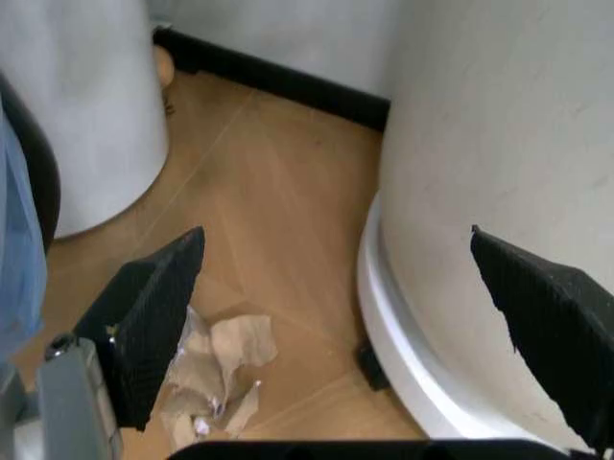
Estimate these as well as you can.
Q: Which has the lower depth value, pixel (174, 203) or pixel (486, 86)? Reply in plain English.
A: When pixel (174, 203) and pixel (486, 86) are compared by distance to the camera, the closer is pixel (486, 86).
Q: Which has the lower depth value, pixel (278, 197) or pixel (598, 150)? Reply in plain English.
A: When pixel (278, 197) and pixel (598, 150) are compared by distance to the camera, the closer is pixel (598, 150).
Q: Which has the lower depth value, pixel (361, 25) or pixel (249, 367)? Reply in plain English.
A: When pixel (361, 25) and pixel (249, 367) are compared by distance to the camera, the closer is pixel (249, 367).
